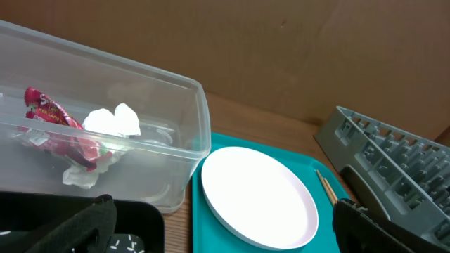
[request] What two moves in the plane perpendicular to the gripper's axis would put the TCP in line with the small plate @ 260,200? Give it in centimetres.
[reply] To line the gripper up with the small plate @ 260,200 in its own frame, it should move 5.3 centimetres right and 17.7 centimetres down.
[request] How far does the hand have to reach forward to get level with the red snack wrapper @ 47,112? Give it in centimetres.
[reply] 17.1 centimetres or so.
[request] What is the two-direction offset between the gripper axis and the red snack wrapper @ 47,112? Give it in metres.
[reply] Move the gripper 0.205 metres left and 0.027 metres down.
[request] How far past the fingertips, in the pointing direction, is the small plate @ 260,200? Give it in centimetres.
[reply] Roughly 18.8 centimetres.
